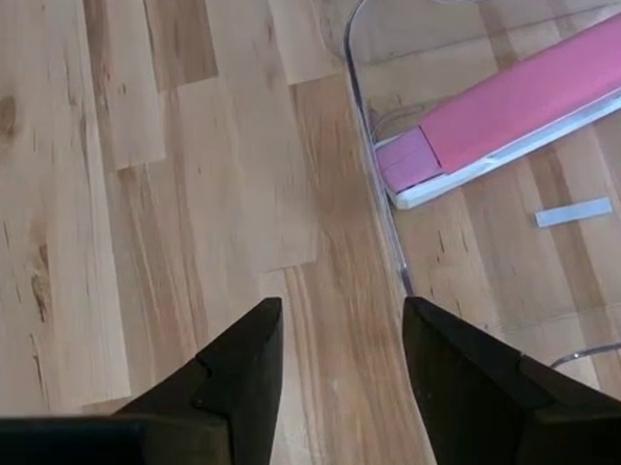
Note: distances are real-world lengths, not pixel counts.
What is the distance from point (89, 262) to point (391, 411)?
8.16 inches

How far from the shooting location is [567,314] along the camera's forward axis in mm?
262

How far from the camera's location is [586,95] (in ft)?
0.708

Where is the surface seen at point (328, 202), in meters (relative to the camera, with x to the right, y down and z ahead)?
(0.011, -0.019, 0.289)

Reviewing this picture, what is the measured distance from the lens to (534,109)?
0.716 feet

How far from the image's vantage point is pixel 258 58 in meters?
0.312

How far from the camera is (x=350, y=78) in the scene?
0.304 metres

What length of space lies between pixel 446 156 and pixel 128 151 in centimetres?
20.5

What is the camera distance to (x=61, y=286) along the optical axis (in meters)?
0.290

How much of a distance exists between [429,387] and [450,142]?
0.539 feet

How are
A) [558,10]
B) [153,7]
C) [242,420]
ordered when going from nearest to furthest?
[242,420] → [558,10] → [153,7]

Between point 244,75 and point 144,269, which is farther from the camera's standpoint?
point 244,75

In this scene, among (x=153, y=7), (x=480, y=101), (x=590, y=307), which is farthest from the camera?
(x=153, y=7)

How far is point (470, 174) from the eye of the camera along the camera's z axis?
26.7 cm

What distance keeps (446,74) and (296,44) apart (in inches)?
3.99

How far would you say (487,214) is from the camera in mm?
277

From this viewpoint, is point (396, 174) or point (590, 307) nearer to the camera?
point (396, 174)

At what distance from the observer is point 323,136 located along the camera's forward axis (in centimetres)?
29.8

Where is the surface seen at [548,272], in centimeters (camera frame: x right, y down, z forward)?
(13.8, 2.3, 26.8)

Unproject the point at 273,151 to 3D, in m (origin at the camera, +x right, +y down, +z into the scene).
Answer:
(-0.024, -0.052, 0.299)

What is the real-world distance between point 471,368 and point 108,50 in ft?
1.103

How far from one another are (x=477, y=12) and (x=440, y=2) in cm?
2.5

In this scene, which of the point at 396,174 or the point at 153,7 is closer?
the point at 396,174
